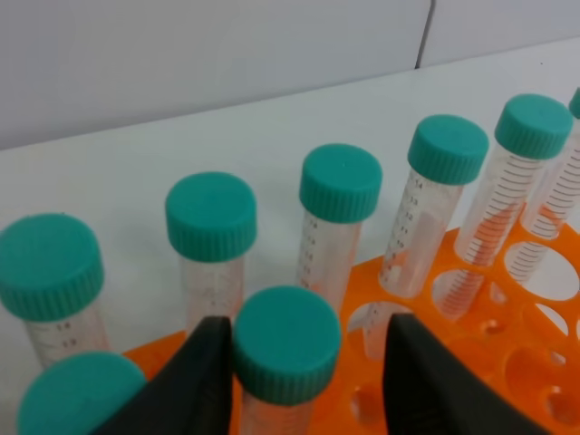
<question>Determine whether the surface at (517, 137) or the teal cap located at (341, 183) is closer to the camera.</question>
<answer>That's the teal cap located at (341, 183).</answer>
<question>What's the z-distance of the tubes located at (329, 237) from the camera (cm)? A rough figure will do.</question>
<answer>I'd estimate 15 cm.</answer>
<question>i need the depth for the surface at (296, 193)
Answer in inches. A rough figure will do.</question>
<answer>The camera is 13 in from the surface at (296, 193).</answer>
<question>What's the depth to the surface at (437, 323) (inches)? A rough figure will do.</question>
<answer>Somewhere near 7 in.</answer>
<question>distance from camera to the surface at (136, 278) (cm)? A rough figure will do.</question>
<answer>Its depth is about 27 cm.</answer>
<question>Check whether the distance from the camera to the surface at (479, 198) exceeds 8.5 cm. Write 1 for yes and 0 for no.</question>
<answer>1</answer>
